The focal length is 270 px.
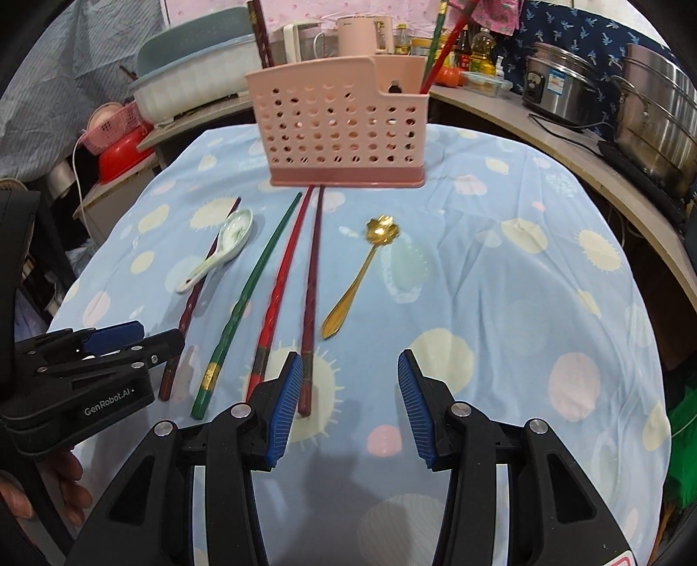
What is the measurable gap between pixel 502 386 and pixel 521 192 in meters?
0.24

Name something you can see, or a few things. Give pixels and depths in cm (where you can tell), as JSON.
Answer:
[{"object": "white ceramic spoon", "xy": [219, 250], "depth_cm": 23.0}, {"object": "gold spoon", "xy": [361, 270], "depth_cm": 21.1}, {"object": "rice cooker", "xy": [562, 82]}, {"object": "red chopstick", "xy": [280, 282], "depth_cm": 20.6}, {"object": "maroon chopstick", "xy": [312, 283], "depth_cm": 20.4}, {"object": "pink perforated utensil holder", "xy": [343, 126], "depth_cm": 23.4}]

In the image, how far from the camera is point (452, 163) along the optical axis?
1.022 ft

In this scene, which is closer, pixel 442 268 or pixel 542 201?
pixel 442 268

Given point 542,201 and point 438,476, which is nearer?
point 438,476

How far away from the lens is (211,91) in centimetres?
50.8

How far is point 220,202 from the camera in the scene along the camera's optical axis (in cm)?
29.6

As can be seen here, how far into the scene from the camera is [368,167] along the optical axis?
0.27m

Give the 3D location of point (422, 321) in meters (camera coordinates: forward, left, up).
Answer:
(0.179, -0.049, -0.019)

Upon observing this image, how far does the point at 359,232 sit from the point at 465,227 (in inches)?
3.86

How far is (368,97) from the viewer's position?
206 mm

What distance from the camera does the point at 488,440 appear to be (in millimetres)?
61

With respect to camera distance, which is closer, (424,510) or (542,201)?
(424,510)

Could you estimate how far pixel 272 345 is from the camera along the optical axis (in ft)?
0.57

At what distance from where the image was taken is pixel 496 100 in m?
0.59

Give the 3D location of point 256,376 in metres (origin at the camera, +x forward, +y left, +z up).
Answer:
(0.159, 0.059, -0.053)

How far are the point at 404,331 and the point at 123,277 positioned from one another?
30.4cm

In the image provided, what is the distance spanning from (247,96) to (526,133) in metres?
0.70
